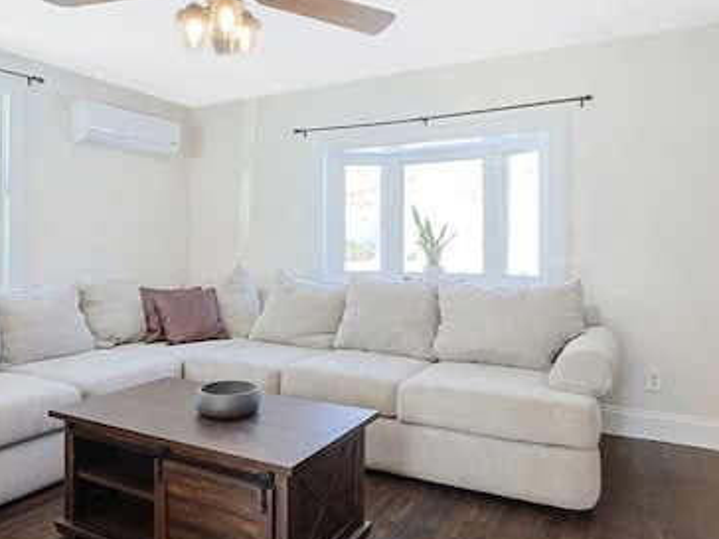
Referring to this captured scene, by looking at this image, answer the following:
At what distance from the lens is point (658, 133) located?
3155mm

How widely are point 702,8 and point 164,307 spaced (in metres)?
3.39

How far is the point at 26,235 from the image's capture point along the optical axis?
3.41m

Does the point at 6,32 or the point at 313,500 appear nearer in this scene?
the point at 313,500

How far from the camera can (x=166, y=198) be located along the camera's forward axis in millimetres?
4404

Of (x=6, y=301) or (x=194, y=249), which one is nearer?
(x=6, y=301)

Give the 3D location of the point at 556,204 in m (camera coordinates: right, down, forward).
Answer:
(1.14, -0.39, 3.41)

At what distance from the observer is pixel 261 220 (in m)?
4.35

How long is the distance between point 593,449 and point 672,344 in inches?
45.1

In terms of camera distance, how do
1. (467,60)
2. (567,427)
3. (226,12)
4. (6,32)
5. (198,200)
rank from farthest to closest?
(198,200) → (467,60) → (6,32) → (567,427) → (226,12)

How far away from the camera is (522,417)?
2.41 metres

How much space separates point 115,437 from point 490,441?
59.3 inches

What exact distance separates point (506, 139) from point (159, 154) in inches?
99.6

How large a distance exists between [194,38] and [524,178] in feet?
7.68

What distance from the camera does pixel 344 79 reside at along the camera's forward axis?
395 centimetres

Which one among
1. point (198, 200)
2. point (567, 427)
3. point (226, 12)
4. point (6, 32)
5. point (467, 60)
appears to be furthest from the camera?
point (198, 200)

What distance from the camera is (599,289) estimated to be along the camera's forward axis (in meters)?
3.33

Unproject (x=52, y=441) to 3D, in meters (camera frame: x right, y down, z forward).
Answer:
(-1.35, 0.75, 2.47)

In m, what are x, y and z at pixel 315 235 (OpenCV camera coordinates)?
(-0.34, -0.25, 4.16)

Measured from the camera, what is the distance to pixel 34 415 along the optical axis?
2357 mm

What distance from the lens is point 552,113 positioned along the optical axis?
3.38 metres

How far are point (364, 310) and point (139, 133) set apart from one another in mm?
2092

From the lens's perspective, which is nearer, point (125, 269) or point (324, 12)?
point (324, 12)
